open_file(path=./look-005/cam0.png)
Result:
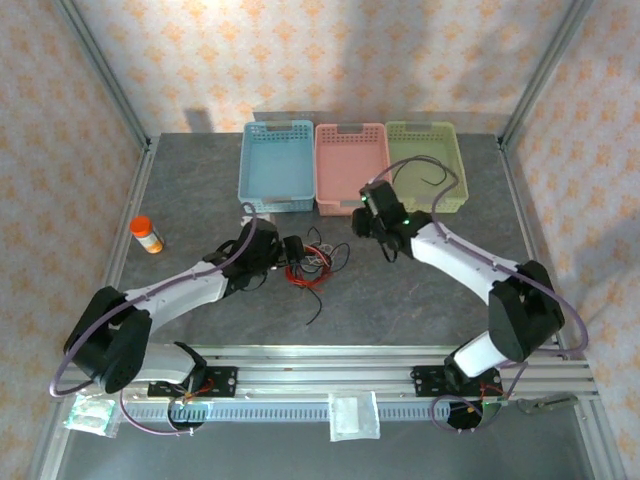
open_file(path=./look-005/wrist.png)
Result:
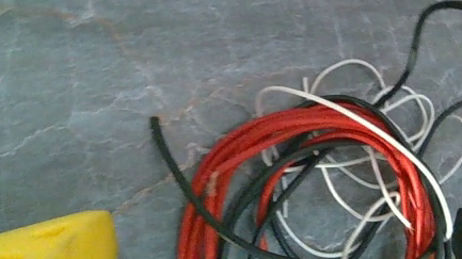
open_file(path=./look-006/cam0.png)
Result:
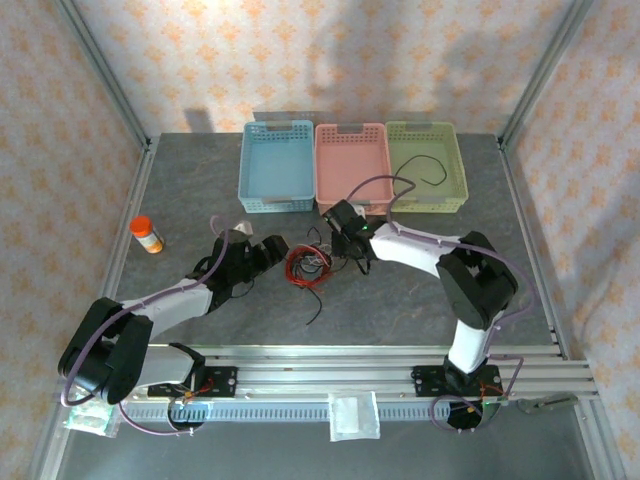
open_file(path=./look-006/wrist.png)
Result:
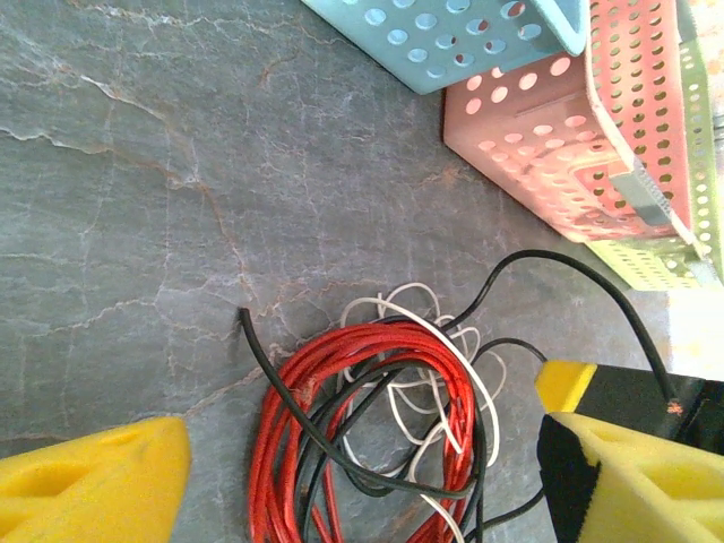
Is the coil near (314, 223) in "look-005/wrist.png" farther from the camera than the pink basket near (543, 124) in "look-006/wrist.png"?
no
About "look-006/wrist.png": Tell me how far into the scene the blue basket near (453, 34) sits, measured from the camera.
about 7.4 in
